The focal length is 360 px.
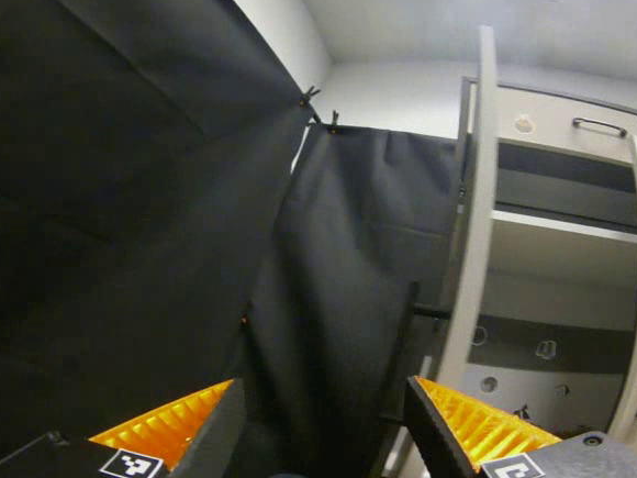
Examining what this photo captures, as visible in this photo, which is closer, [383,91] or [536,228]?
[536,228]

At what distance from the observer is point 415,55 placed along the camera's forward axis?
6.413 ft

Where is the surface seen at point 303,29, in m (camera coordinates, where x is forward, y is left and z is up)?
(1.797, 0.114, 1.455)

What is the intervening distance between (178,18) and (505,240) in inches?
30.15

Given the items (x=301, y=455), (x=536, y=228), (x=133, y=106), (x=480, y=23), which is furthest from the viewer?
(x=480, y=23)

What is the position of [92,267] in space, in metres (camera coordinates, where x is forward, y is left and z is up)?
(0.534, 0.405, -0.061)

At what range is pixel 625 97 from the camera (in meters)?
1.378

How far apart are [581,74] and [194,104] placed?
2.275 metres

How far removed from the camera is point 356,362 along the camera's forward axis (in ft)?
2.719

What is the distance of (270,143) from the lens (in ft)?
3.208

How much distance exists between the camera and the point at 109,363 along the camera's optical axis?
57.2cm

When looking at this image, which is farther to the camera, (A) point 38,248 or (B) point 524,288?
(B) point 524,288

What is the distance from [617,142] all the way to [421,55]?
1.903 meters

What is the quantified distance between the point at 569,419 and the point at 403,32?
228.3cm

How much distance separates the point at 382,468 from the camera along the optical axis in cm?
37.2

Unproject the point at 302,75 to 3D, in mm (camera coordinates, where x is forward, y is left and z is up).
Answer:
(1896, 110, 1111)

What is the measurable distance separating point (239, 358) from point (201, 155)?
0.586 meters

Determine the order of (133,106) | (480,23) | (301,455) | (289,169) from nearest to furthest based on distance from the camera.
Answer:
(133,106)
(301,455)
(289,169)
(480,23)

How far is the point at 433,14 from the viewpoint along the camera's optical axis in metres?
1.571

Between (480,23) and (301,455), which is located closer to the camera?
(301,455)

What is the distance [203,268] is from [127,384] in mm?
355

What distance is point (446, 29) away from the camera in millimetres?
1650

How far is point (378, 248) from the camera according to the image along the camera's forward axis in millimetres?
958
